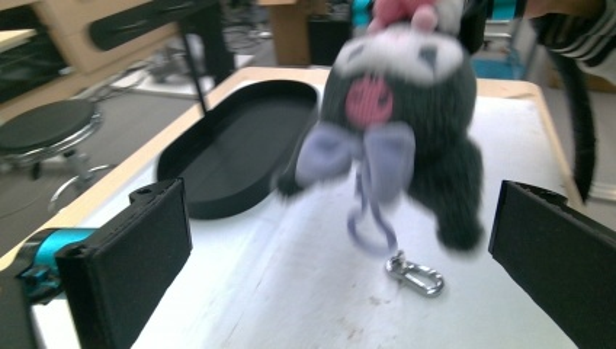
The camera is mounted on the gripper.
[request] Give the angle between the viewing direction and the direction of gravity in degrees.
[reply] Approx. 50°.
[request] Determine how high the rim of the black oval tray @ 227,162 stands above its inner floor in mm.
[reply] Approx. 29 millimeters.
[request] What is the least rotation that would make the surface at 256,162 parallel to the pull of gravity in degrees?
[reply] Approx. 90°.
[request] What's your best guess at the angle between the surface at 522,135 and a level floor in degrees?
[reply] Approx. 0°.
